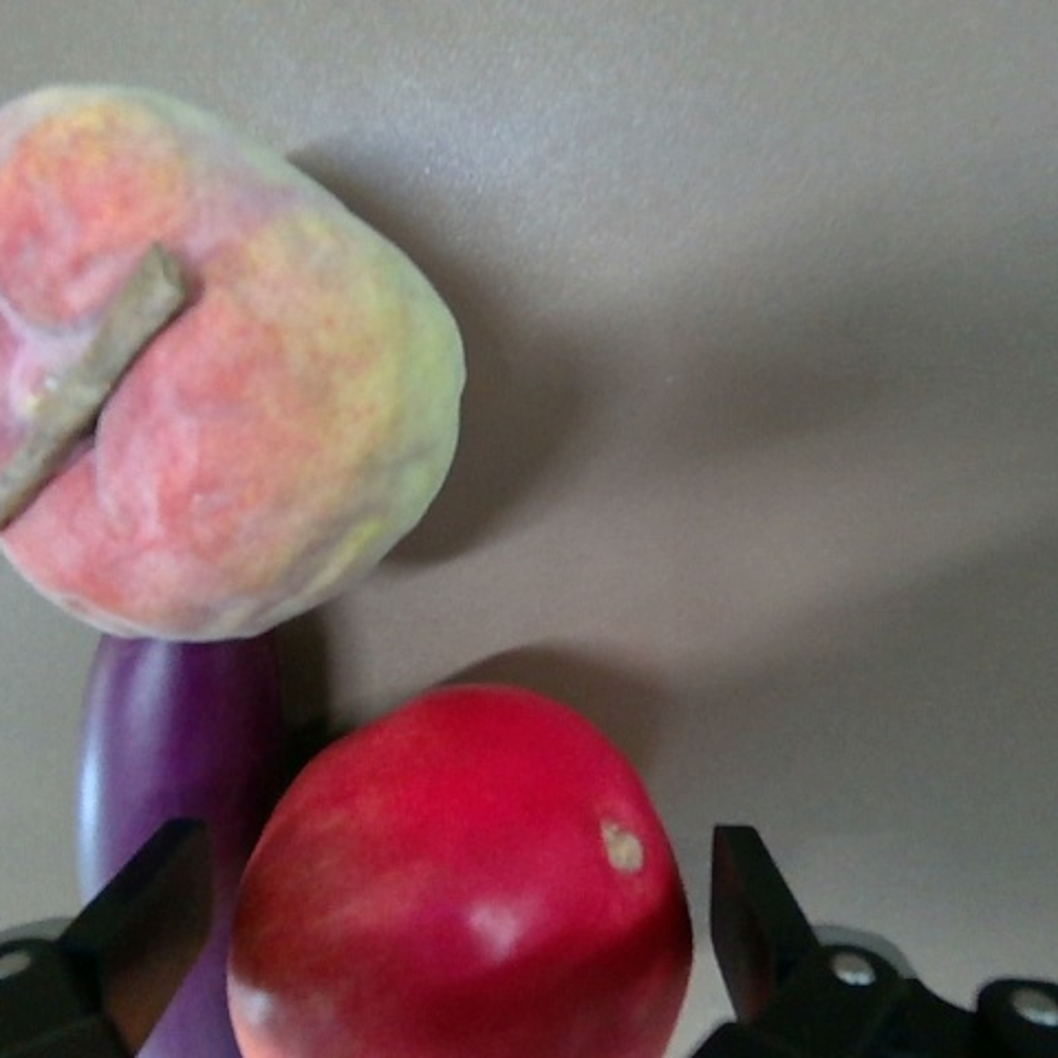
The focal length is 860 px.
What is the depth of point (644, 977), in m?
0.12
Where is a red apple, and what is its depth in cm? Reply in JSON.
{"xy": [463, 887], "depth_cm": 12.0}
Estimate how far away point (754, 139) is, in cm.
14.1
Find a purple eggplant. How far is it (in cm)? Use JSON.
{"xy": [184, 717], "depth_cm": 15.5}
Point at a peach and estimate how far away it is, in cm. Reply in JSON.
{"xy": [272, 441], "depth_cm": 10.5}
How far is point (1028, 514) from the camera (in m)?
0.15
